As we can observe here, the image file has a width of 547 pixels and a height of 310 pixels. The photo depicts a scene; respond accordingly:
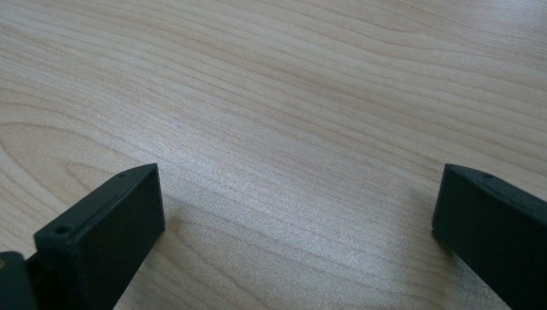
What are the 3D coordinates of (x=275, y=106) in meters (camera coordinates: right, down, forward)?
(0.001, -0.021, 0.118)

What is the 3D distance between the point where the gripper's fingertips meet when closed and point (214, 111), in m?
0.043

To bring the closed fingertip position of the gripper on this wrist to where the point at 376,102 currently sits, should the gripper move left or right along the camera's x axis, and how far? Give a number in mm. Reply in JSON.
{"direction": "right", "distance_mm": 35}

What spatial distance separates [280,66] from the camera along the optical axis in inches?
5.03

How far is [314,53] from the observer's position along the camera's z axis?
0.430 ft

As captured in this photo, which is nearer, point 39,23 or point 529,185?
point 529,185

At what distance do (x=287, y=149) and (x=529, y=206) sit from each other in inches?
2.80

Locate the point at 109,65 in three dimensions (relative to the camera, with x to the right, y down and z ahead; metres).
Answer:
(-0.076, -0.042, 0.129)

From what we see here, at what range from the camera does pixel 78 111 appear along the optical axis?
0.117m

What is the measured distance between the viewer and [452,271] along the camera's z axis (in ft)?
0.291

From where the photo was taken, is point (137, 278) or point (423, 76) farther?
point (423, 76)

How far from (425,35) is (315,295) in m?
0.129

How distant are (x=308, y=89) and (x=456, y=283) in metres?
0.088

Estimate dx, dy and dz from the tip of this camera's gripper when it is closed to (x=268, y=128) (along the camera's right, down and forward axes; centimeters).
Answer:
(-1.0, -1.9, 0.1)

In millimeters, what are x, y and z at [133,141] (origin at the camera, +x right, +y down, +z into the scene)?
(-55, -6, 111)

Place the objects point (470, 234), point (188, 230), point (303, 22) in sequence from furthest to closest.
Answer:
point (303, 22), point (188, 230), point (470, 234)

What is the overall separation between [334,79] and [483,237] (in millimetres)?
81

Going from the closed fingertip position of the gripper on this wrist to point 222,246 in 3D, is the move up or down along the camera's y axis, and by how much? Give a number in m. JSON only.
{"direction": "down", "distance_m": 0.022}

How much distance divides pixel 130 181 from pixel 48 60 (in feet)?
0.346

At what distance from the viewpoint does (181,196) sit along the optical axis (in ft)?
0.330

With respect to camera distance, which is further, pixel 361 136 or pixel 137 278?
pixel 361 136

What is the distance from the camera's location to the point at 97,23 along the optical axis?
141mm

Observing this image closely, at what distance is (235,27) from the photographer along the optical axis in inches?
5.49

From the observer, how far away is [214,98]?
0.120m

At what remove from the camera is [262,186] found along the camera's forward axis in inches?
4.02

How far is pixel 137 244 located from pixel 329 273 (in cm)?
5.8

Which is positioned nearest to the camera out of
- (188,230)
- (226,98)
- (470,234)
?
(470,234)
